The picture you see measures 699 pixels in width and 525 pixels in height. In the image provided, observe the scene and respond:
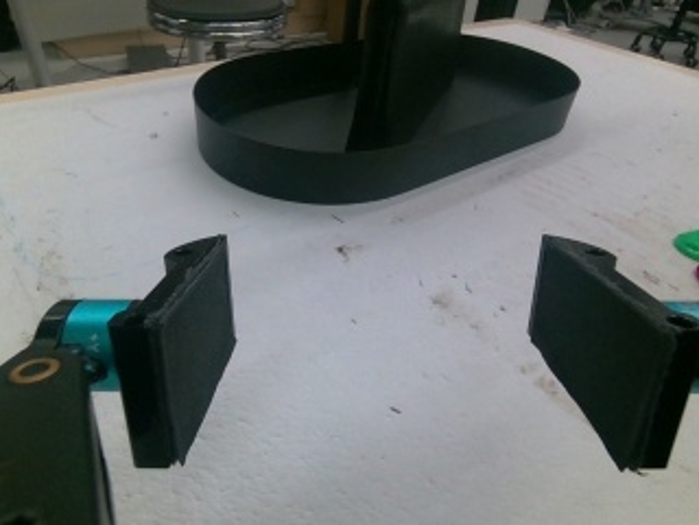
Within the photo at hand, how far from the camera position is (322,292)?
198 millimetres

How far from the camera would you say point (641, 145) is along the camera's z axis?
0.34 m

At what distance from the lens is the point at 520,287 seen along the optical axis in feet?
0.69

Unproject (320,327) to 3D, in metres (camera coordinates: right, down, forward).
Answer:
(-0.011, 0.025, 0.183)

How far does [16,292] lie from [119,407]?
0.08m

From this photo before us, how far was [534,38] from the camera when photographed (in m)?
0.57

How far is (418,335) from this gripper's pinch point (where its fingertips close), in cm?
7.5

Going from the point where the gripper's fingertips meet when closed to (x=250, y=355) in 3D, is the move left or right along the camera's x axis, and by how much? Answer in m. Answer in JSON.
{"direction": "left", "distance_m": 0.043}

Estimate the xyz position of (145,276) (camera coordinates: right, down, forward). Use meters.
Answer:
(-0.085, 0.006, 0.196)

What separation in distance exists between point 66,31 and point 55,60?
0.69 metres

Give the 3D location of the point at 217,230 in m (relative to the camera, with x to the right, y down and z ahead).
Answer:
(-0.063, -0.015, 0.223)

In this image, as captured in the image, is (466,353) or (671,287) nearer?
(466,353)

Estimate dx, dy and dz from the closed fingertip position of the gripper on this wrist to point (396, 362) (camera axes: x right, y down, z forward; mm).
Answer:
(9, 29, 59)

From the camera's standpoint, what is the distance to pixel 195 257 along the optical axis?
0.306ft

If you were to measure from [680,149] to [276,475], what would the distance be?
1.186 ft

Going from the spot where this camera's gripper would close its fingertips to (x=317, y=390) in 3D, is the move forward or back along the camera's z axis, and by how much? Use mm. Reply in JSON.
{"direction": "forward", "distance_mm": 47}

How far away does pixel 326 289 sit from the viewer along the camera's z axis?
19.9 cm

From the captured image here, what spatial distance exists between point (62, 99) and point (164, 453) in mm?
335

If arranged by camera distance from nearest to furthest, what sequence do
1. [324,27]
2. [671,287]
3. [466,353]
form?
1. [466,353]
2. [671,287]
3. [324,27]

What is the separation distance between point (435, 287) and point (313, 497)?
10.3 centimetres

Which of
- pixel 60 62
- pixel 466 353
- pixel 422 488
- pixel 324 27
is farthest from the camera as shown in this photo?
pixel 324 27

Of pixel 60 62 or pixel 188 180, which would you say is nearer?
pixel 188 180

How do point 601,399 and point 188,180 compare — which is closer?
point 601,399

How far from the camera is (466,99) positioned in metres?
0.39

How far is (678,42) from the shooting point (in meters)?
3.10

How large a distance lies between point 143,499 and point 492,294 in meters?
0.15

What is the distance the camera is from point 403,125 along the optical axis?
0.926ft
